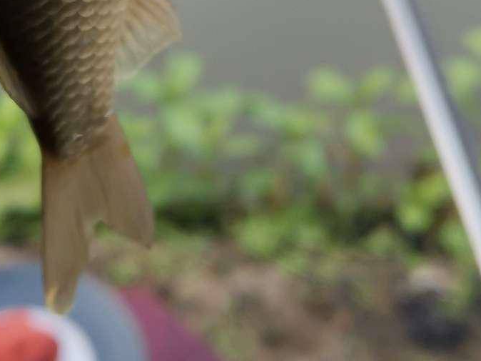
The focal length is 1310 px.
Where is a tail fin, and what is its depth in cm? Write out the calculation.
Location: (87, 206)
Edges: (46, 302), (121, 129)
Size in the image = √((121 - 46)² + (302 - 129)²) = 189 px
Actual size ≈ 2.8 cm
Distance = focal length · actual size / size in the image = 1310 · 2.8 / 189 = 19.4 cm
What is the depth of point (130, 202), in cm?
19.8
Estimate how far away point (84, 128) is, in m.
0.194
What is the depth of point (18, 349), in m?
0.371
